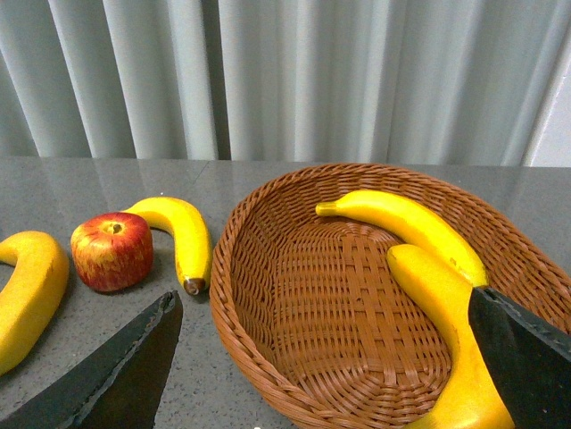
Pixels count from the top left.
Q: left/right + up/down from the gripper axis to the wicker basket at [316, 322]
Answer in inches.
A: right 0.6, down 5.7
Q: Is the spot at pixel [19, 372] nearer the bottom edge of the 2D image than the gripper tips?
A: yes
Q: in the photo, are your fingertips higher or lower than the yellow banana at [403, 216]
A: lower
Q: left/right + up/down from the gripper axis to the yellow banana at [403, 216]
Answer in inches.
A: right 4.5, down 4.5
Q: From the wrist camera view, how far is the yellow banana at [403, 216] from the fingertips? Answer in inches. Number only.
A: 11.7
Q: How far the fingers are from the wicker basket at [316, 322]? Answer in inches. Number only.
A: 7.7
